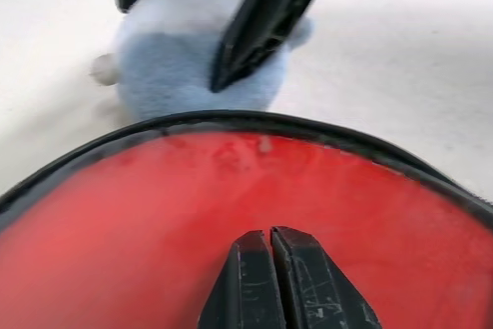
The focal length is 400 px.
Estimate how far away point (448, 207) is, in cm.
12.2
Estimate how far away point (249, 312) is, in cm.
6.7
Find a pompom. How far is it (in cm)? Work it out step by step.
Position in the image: (174, 68)
Opposite edges: (128, 12), (271, 101)
Size in pixels = √((271 - 128)² + (101 - 12)²) = 168 px
True size ≈ 7.4 cm
Depth = focal length × true size / size in pixels = 400 × 7.4 / 168 = 17.6 cm
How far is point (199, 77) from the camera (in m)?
0.161
